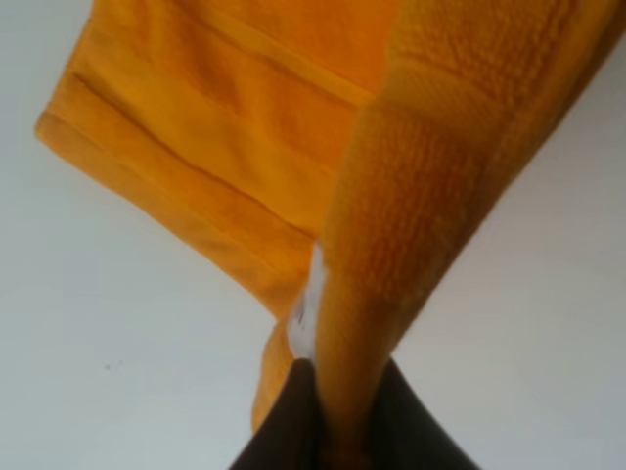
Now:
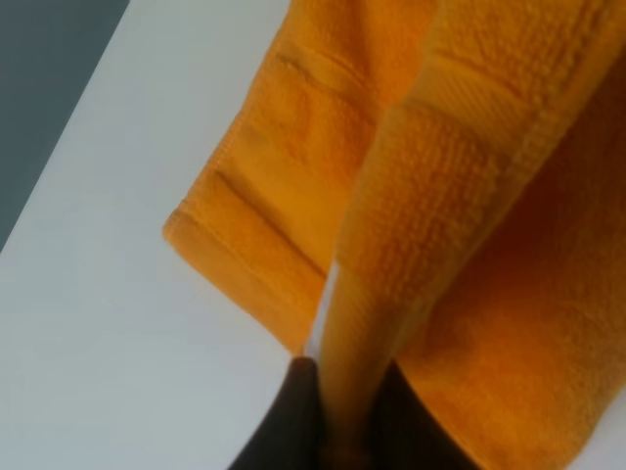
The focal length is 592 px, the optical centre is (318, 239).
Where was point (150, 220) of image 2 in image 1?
[28, 129]
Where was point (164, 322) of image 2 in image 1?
[56, 215]
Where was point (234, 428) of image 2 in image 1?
[129, 288]
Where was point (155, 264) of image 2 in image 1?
[39, 167]
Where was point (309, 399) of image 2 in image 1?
on the gripper
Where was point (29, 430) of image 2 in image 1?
out of view
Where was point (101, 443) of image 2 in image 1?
[18, 325]
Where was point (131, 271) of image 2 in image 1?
[19, 176]
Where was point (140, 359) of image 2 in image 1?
[40, 250]
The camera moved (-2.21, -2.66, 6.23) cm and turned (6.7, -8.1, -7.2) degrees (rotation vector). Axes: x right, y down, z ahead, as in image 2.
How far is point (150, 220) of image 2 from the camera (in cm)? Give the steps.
Same point in image 1: (28, 129)
Lens distortion: small
Corrected for the turn = (28, 129) rotated by (-6.7, 8.1, 7.2) degrees = (140, 176)
Shift in y = 176 - 220 = -44 px
Pixels from centre = 176 - 239 = -63 px
Depth = (focal length × move down - pixels from centre × move ahead) / shift = (592 × (-2.66) - (-63) × 6.23) / (-44) = (-1574.72 - (-392.49)) / (-44) = -1182.23 / (-44) = 26.9 cm
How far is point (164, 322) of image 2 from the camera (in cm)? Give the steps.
Same point in image 1: (56, 215)
Lens distortion: small
Corrected for the turn = (56, 215) rotated by (-6.7, 8.1, 7.2) degrees = (151, 258)
Shift in y = 258 - 322 = -64 px
Pixels from centre = 258 - 239 = 19 px
Depth = (focal length × move down - pixels from centre × move ahead) / shift = (592 × (-2.66) - 19 × 6.23) / (-64) = (-1574.72 - 118.37) / (-64) = -1693.09 / (-64) = 26.5 cm
